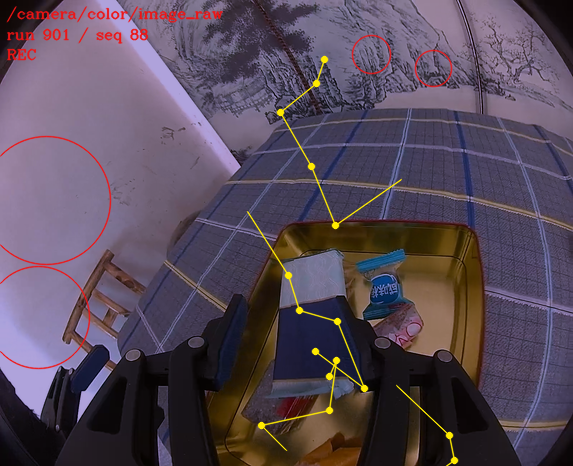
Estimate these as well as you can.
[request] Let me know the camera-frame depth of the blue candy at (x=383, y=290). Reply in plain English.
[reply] Estimated at 15.7cm.
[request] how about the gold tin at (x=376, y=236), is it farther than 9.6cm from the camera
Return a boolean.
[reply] true
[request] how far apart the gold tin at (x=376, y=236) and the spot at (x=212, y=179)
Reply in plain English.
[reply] Around 96.5cm, point to point.
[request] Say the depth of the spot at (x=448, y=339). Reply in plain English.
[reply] The camera is 12.7cm from the spot at (x=448, y=339).
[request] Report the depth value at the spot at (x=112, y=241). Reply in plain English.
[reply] Roughly 67.4cm from the viewpoint.
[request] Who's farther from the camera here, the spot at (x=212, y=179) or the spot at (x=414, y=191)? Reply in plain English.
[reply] The spot at (x=212, y=179) is more distant.
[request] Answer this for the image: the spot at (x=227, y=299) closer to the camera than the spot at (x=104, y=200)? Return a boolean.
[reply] true
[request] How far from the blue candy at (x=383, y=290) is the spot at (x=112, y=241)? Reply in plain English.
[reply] Around 92.9cm, point to point.
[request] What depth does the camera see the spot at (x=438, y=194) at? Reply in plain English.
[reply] About 21.0cm.
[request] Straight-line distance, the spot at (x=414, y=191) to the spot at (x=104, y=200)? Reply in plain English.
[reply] Straight line: 94.9cm.
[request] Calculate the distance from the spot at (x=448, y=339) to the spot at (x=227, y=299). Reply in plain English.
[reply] Approximately 23.8cm.
